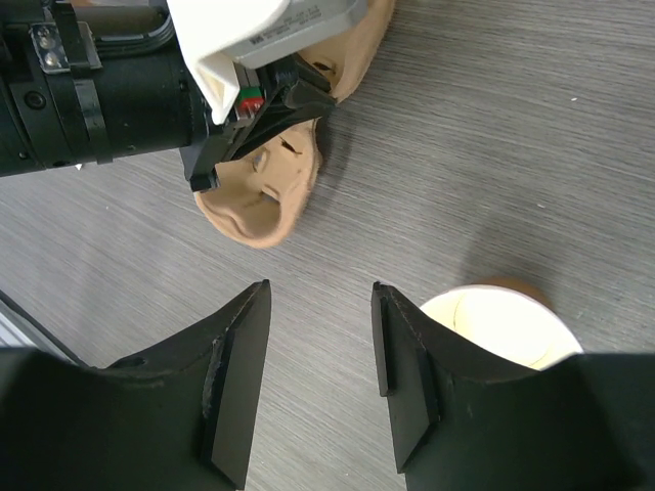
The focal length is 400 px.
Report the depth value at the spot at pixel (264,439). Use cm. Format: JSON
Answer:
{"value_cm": 38.3}
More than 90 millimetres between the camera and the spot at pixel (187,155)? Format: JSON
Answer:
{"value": true}
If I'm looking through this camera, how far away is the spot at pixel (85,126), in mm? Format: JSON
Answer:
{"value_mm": 143}
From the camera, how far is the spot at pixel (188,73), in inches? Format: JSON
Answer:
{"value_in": 5.9}
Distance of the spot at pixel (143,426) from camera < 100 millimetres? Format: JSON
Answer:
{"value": true}
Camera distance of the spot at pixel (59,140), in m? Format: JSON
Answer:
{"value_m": 0.142}
